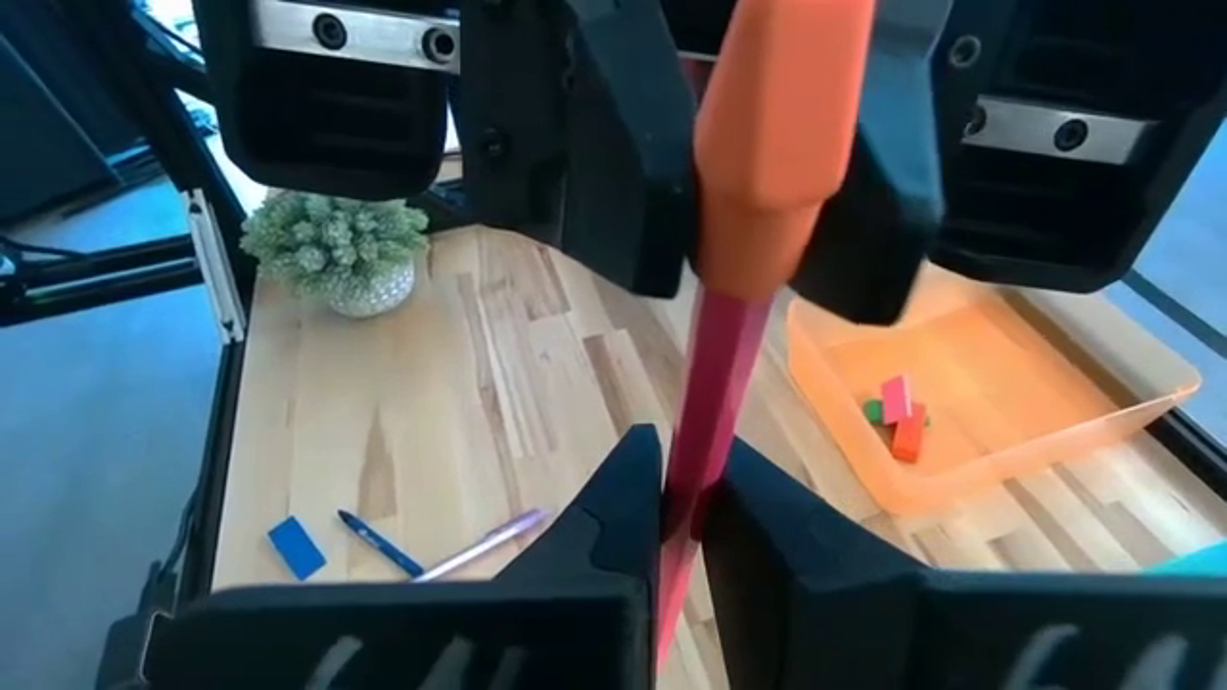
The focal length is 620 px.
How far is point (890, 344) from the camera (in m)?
0.574
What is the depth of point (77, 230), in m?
2.241
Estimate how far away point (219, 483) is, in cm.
49.7
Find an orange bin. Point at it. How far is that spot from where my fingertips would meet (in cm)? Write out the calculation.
Where the fingertips would meet: pixel (686, 451), depth ≈ 10.9 cm
Orange bin: pixel (1045, 376), depth ≈ 53.9 cm
Ahead = object depth - fingertip depth = 53.9 - 10.9 = 43.0 cm
Right of the fingertips ≈ 35.8 cm
Down from the fingertips ≈ 0.9 cm
Straight-line distance = √(ahead² + right² + down²) = √(43.0² + 35.8² + 0.9²) = 56.0 cm
